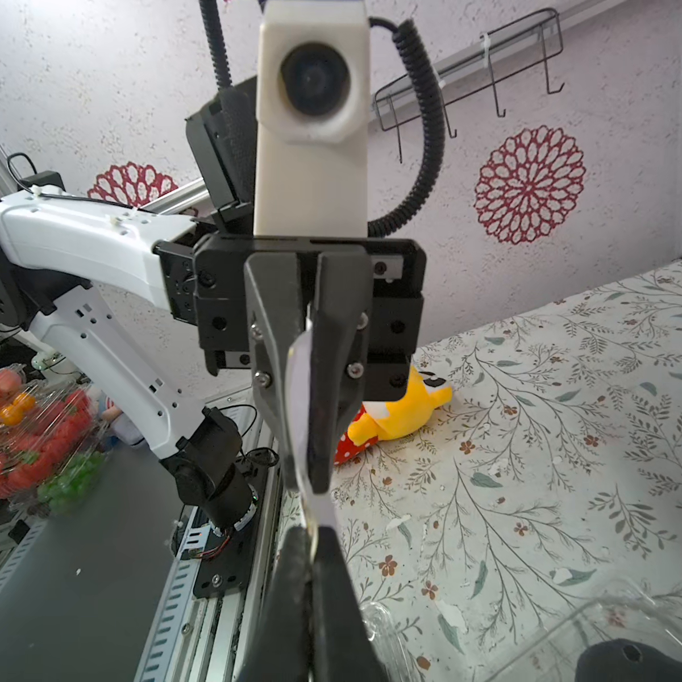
The distance from the gripper fingertips to the yellow plush toy is what?
Answer: about 409 mm
